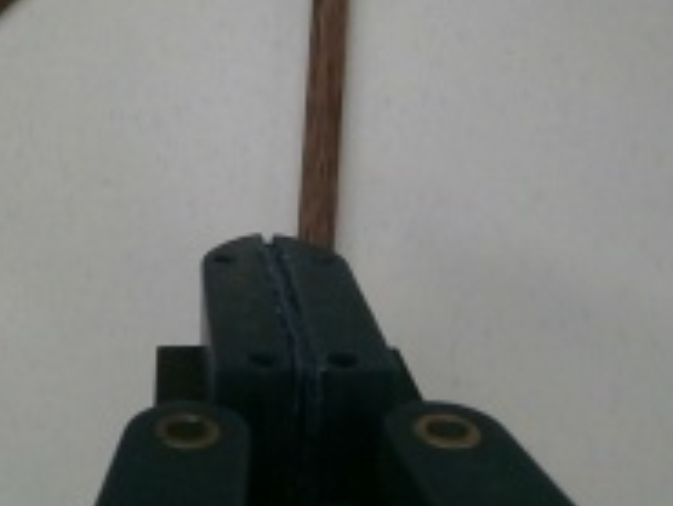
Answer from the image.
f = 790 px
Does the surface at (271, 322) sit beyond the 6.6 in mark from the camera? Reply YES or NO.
NO
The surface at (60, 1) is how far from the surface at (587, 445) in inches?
Straight line: 5.2 in.
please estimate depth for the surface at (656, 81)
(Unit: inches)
Close to 5.5 in.
